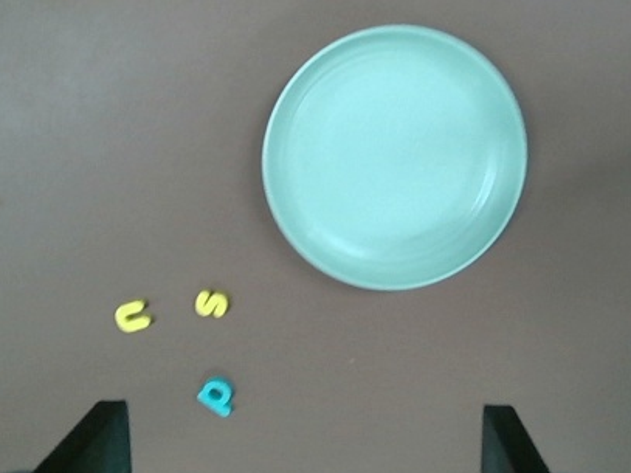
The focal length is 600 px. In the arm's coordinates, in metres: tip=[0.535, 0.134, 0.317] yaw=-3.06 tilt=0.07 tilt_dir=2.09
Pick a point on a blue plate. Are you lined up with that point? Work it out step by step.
Blue plate: pixel (394, 158)
Spot straight below the gripper: (320, 203)
Offset right in the image ≈ 0.059 m
Offset up in the image ≈ 0.033 m
Image right, in the arm's axes = (cos(yaw), sin(yaw)) = (cos(-3.06), sin(-3.06)) = (-0.997, -0.082)
Image up, in the arm's axes = (-sin(yaw), cos(yaw)) = (0.082, -0.997)
Move = offset right × image right + offset up × image up = 0.059 × (-0.997, -0.082) + 0.033 × (0.082, -0.997) = (-0.056, -0.038) m
Goal = tip + move = (0.535, 0.134) + (-0.056, -0.038) = (0.479, 0.096) m
Distance to move = √((-0.056)² + (-0.038)²) = 0.068 m
Lined up (within 0.02 m)? 0.068 ≥ 0.02, so no
